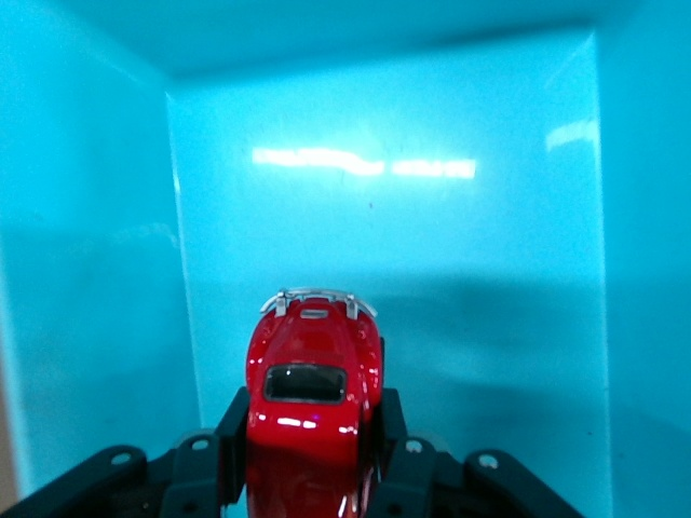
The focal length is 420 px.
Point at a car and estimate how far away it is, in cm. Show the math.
Position in the image: (315, 355)
Opposite edges: (249, 403), (379, 403)
Span in the image = 379 − 249 = 130 px
Physical span ≈ 4.2 cm
Distance = focal length × physical span / span in the image = 420 × 4.2 / 130 = 13.6 cm
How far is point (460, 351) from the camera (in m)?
0.21
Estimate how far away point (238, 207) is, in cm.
22.6
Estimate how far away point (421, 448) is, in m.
0.11
